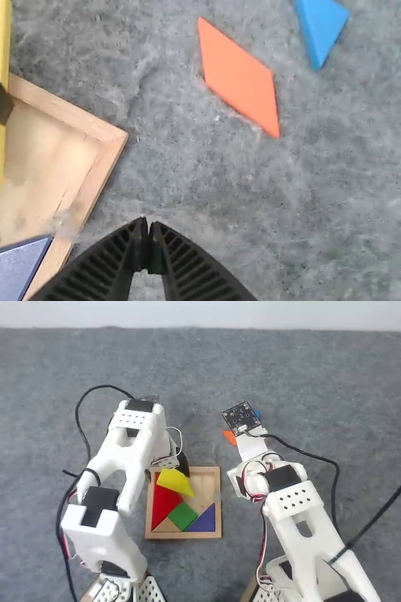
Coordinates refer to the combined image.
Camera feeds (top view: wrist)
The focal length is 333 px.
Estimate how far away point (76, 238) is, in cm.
18.1
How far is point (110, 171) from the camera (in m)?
0.180
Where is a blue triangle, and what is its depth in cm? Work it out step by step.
Location: (319, 26)
Endpoints: (303, 35), (345, 25)
Span in the image = sqrt((345 - 303)**2 + (35 - 25)**2) = 43 px
Actual span ~ 2.4 cm
Distance = focal length * actual span / span in the image = 333 * 2.4 / 43 = 18.6 cm
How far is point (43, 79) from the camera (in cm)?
18.2
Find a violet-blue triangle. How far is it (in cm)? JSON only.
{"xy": [0, 271], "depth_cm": 17.6}
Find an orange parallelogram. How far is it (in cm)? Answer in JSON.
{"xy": [239, 73], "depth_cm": 17.7}
